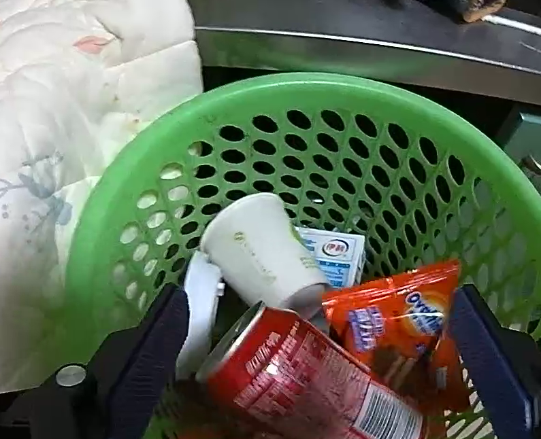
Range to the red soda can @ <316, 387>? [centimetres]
17.7
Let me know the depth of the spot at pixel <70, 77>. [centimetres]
19.5
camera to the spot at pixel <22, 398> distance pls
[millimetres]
77
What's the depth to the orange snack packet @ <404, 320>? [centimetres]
22.4
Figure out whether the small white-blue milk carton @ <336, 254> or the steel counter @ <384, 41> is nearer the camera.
steel counter
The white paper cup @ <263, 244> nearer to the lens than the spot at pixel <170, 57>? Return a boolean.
false
